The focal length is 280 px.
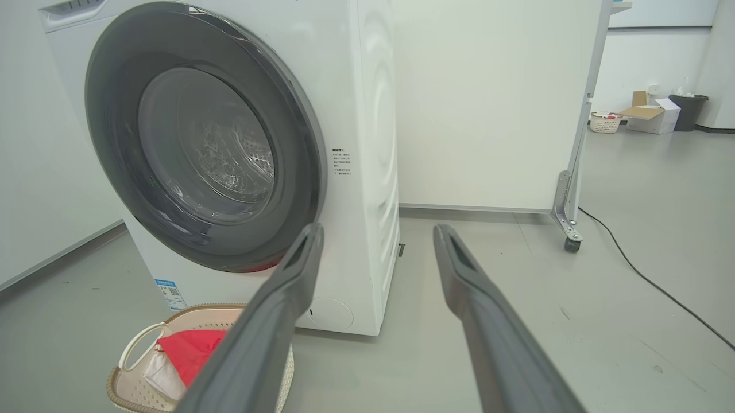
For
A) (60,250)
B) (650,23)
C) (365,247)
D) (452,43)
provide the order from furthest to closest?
(650,23) > (60,250) > (452,43) > (365,247)

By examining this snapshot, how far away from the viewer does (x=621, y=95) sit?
2.661 meters

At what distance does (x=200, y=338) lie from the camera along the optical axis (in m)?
0.574

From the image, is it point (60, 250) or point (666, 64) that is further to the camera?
point (666, 64)

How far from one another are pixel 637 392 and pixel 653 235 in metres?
0.776

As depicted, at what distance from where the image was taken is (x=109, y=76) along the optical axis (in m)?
0.442

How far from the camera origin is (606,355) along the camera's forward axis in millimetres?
606

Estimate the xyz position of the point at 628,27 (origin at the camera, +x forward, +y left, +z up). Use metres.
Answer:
(2.417, -2.424, 1.854)

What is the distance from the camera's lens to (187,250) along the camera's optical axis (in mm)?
593

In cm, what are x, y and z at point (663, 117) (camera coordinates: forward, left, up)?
(231.3, -261.1, 96.5)

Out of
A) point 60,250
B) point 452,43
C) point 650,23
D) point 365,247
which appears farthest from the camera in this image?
point 650,23

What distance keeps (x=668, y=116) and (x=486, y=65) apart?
2711mm

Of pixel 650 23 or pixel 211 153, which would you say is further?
pixel 650 23

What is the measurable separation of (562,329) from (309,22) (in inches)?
32.98

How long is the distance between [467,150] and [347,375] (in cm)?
85.1

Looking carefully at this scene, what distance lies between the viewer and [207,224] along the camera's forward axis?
59.4 cm

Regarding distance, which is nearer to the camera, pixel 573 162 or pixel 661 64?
pixel 573 162

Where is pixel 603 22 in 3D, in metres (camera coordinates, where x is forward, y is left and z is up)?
(0.769, -0.690, 0.599)

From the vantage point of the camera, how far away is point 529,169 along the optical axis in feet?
3.331

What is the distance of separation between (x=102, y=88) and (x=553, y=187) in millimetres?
1279

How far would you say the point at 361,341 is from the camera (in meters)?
0.697

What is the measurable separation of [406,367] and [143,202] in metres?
0.661

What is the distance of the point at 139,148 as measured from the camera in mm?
546
